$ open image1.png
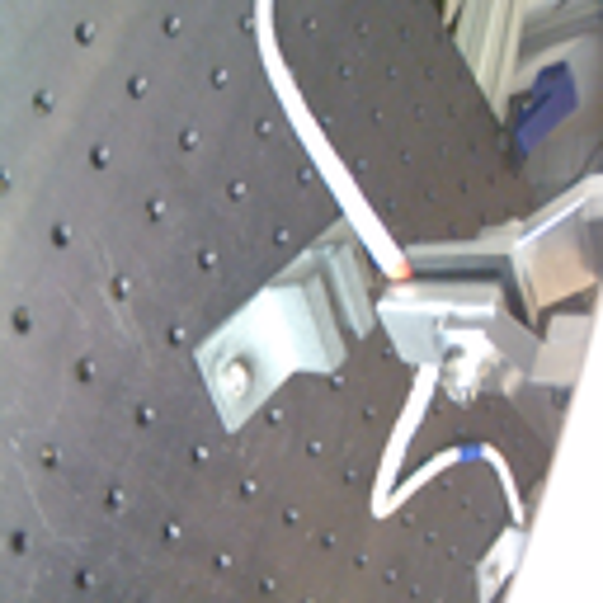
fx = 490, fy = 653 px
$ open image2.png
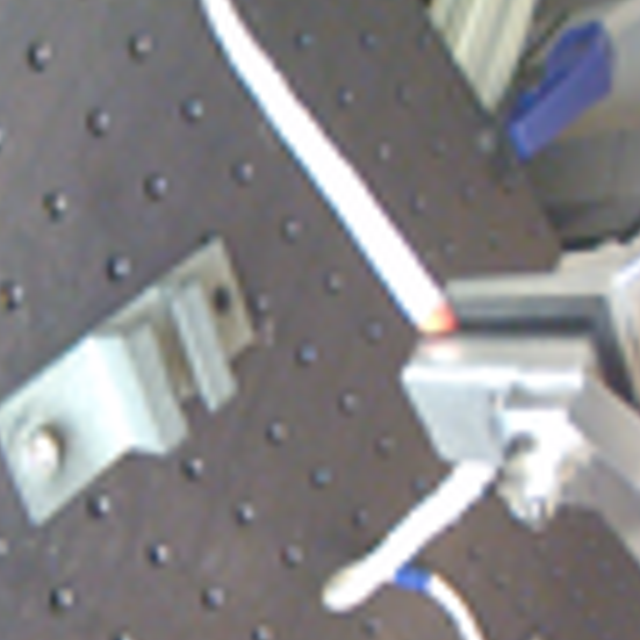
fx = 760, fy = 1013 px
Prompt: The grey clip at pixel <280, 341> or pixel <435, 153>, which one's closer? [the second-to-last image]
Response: the grey clip at pixel <280, 341>

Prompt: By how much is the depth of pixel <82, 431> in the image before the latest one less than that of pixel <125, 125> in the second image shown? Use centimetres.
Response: 7.7 centimetres

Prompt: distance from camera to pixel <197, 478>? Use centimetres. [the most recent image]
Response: 24.9 centimetres

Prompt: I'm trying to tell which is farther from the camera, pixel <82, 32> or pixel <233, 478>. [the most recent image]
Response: pixel <233, 478>

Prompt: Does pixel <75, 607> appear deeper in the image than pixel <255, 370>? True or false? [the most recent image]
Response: false

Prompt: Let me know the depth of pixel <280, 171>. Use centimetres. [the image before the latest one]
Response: 20.7 centimetres

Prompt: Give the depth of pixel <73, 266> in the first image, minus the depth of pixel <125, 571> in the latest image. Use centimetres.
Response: -7.5 centimetres

